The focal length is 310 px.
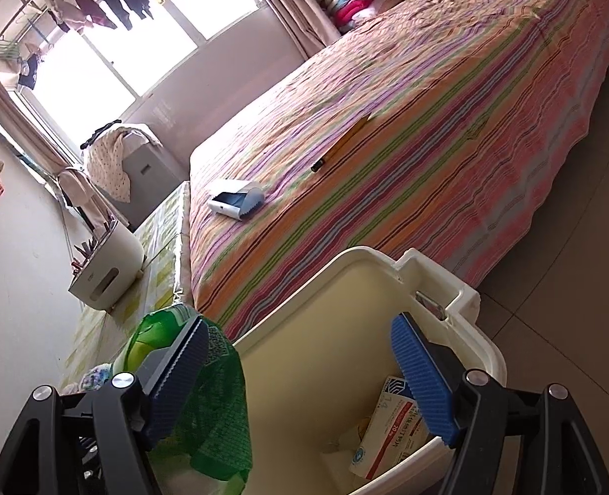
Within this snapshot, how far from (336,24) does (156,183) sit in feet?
6.769

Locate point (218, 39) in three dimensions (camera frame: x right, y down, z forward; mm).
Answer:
(-781, -1886, 2238)

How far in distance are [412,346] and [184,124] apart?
285.3cm

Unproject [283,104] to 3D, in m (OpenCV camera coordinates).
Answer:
(-0.065, -0.441, 0.875)

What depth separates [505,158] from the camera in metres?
0.437

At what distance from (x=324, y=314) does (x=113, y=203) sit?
7.377 feet

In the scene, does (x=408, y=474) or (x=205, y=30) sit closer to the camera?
(x=408, y=474)

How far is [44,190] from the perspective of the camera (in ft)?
4.326

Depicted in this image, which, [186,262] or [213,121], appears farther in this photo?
[213,121]

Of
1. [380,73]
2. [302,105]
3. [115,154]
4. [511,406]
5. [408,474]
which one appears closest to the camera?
[511,406]

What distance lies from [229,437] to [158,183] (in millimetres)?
2266

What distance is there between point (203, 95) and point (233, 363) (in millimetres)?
2807

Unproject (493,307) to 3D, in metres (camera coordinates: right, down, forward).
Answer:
(0.394, 0.127, 0.545)

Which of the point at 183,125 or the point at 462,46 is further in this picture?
the point at 183,125

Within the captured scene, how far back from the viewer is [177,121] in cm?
242.4

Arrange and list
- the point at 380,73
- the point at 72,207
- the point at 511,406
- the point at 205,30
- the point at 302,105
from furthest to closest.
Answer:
the point at 205,30
the point at 72,207
the point at 302,105
the point at 380,73
the point at 511,406

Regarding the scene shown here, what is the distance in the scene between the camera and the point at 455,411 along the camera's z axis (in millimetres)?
65

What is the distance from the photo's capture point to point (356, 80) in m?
0.586

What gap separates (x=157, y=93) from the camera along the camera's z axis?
2261mm

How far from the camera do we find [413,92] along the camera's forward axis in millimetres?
407

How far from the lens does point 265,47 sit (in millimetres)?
2392

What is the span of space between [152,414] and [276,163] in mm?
481

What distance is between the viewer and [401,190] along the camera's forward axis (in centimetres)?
40.3
